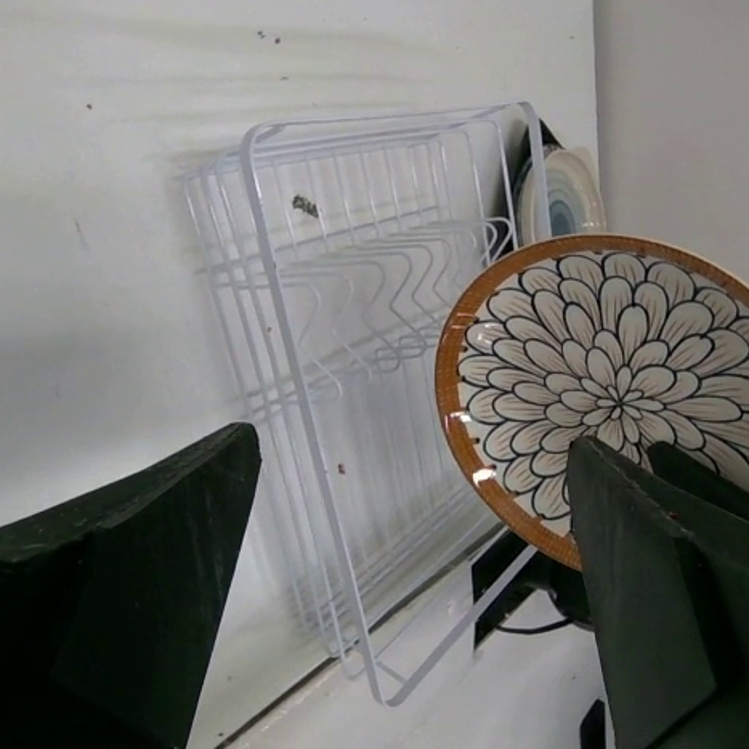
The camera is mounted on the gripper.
**To tow the patterned plate seen at 621,340 further from the centre of the photo, which side of it should the rope be tied to, left or right?**
Right

**Should a rope on the patterned plate seen at 621,340 be pulled rightwards to centre it in the frame?**
No

